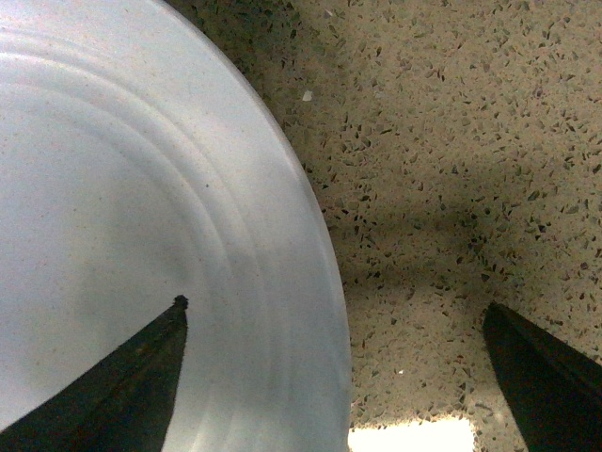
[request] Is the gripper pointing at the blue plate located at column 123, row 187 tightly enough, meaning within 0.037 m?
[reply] nope
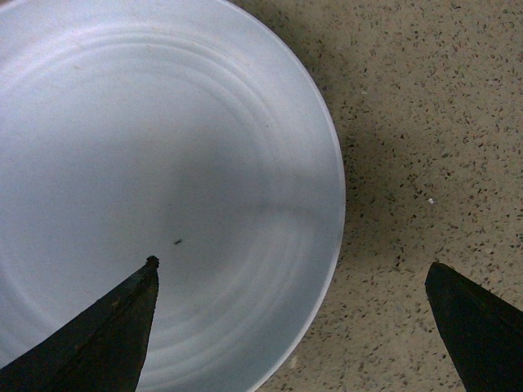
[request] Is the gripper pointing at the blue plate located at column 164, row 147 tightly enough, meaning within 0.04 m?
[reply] nope
